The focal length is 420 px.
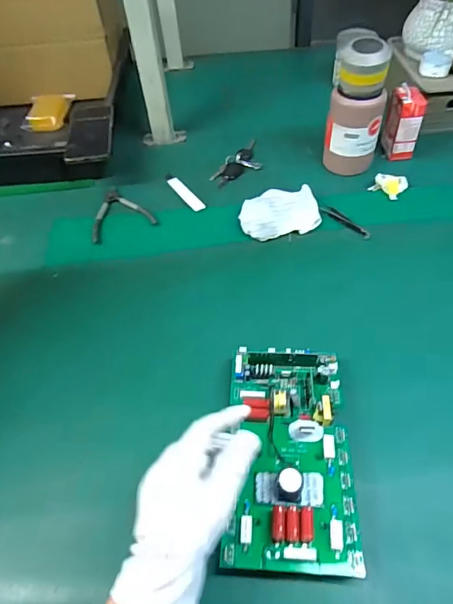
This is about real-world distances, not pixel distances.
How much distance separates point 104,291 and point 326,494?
1.341 ft

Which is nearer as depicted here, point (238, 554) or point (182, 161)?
point (238, 554)

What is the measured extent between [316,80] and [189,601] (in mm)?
1105

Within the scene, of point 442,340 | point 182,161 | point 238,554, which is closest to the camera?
point 238,554

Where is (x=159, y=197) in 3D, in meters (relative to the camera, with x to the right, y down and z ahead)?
(-0.119, -0.186, 0.748)

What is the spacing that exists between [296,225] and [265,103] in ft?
1.538

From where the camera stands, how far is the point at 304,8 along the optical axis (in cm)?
106.9

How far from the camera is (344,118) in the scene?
684mm

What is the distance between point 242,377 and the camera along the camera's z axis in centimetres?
48.5

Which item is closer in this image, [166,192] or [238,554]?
[238,554]

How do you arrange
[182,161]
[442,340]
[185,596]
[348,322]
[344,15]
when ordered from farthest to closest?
[344,15] > [182,161] > [348,322] > [442,340] > [185,596]

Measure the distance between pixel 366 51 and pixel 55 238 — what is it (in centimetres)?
56.6

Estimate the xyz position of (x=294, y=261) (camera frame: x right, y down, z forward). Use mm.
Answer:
(104, -62, 642)

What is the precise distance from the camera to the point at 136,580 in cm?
31.5

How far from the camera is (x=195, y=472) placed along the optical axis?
0.343 metres

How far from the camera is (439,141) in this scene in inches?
31.25

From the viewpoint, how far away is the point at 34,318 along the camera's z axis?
597mm

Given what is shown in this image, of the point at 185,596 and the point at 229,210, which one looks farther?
the point at 229,210

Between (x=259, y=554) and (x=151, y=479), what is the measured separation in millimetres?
123

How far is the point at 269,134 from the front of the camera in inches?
33.98

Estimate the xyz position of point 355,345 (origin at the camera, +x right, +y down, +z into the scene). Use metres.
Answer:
(0.176, 0.059, 0.572)

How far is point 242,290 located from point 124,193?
12.28 inches

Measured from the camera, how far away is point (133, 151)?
2.856ft
